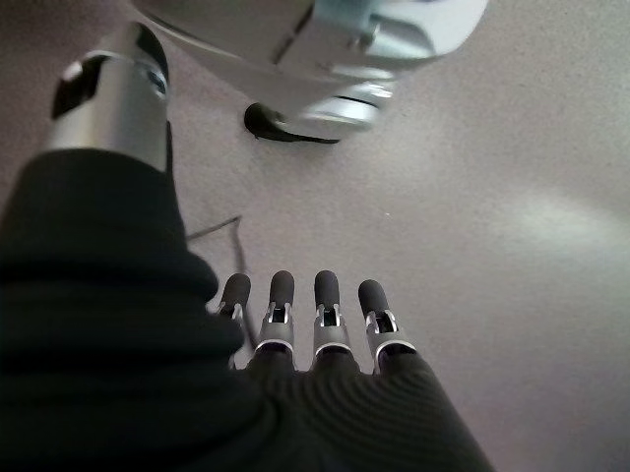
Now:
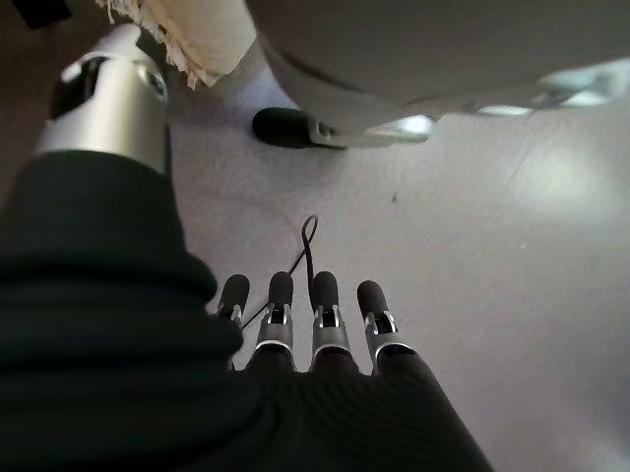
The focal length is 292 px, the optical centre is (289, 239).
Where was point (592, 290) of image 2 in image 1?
[463, 281]
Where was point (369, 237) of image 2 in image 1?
[225, 175]
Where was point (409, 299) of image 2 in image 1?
[264, 253]
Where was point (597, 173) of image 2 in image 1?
[480, 148]
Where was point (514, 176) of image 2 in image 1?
[385, 134]
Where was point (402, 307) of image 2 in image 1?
[255, 260]
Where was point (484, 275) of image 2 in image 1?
[345, 241]
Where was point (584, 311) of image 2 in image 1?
[453, 302]
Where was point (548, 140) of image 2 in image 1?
[427, 99]
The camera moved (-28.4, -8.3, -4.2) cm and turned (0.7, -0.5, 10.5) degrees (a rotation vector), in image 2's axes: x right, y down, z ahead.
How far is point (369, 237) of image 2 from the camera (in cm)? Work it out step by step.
Match in image 1: (225, 175)
Lens distortion: small
Without the rotation = (225, 175) rotated by (-0.7, 0.5, -10.5) degrees = (218, 191)
Parallax in x = 218 - 369 = -151 px
Pixels from centre = 218 - 289 = -71 px
Depth = (focal length * move right - pixels from centre * move ahead) / parallax = (292 * (-28.4) - (-71) * (-4.2)) / (-151) = (-8292.8 - 298.2) / (-151) = -8591 / (-151) = 56.9 cm
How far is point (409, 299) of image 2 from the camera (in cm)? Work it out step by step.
Match in image 1: (264, 253)
Lens distortion: small
Without the rotation = (264, 253) rotated by (-0.7, 0.5, -10.5) degrees = (270, 261)
Parallax in x = 270 - 409 = -139 px
Pixels from centre = 270 - 289 = -19 px
Depth = (focal length * move right - pixels from centre * move ahead) / parallax = (292 * (-28.4) - (-19) * (-4.2)) / (-139) = (-8292.8 - 79.8) / (-139) = -8372.6 / (-139) = 60.2 cm
